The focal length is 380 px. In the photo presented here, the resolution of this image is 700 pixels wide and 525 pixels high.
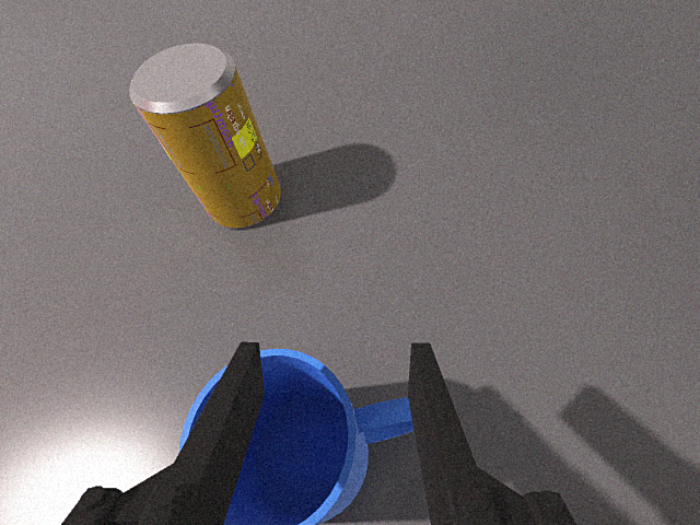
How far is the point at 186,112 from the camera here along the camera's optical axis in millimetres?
219

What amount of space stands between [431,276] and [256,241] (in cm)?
14.3

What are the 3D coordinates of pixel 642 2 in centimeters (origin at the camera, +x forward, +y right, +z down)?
(42.9, 32.8, -29.2)

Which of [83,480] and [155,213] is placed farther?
[155,213]

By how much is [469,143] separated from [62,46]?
0.538 m

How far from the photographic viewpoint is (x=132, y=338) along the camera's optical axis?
27.9 centimetres

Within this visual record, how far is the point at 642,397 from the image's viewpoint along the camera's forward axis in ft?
0.750

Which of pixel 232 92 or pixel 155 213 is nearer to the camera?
pixel 232 92

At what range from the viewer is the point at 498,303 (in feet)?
0.875

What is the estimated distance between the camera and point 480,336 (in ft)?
0.841

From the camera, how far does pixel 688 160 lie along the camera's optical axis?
0.313 m

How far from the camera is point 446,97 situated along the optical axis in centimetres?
38.0

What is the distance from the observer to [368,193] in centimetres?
32.8

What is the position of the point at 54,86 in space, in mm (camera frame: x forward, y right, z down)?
(455, -352, -209)

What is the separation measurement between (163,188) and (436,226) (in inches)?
9.82

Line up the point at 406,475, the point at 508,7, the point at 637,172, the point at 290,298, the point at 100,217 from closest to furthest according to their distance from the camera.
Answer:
1. the point at 406,475
2. the point at 290,298
3. the point at 637,172
4. the point at 100,217
5. the point at 508,7

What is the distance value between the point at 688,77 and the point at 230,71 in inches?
16.49
